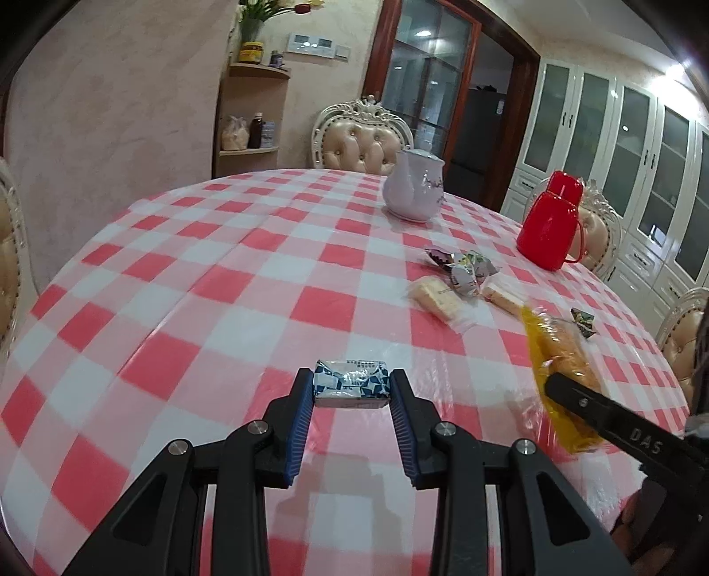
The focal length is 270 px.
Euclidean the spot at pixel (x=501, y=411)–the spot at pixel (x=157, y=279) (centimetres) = 34.9
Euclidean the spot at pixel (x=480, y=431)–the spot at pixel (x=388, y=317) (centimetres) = 13.3
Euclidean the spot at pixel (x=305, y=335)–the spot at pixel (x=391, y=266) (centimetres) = 16.7
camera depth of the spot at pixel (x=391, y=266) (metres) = 0.341
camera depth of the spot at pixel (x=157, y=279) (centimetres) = 23.5
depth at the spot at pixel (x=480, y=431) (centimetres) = 16.8
